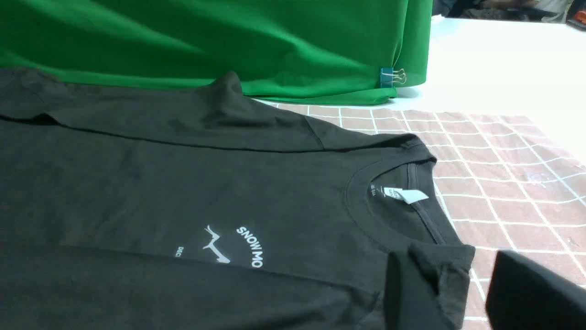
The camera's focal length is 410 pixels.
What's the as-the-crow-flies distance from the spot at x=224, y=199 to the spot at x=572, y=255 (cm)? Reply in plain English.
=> From the spot at x=224, y=199 to the spot at x=572, y=255 it is 32.9 centimeters.
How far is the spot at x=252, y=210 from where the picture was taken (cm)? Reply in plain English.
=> The distance from the camera to the spot at x=252, y=210 is 41.4 centimeters.
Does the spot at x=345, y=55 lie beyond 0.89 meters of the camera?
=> No
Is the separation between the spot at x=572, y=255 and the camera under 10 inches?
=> No
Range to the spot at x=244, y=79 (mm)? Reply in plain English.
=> The estimated depth of the spot at x=244, y=79 from the camera is 675 millimeters.
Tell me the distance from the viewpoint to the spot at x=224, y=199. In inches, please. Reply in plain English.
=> Along the camera's viewing axis, the spot at x=224, y=199 is 16.9 inches out.
